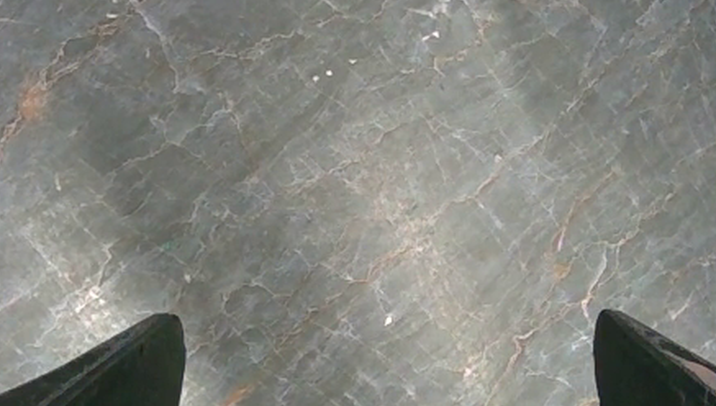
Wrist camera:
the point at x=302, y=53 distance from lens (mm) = 352
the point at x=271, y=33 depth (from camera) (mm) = 347
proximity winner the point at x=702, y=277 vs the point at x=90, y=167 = point at x=90, y=167
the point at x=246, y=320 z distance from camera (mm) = 356
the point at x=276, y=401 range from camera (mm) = 364
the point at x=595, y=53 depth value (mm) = 399
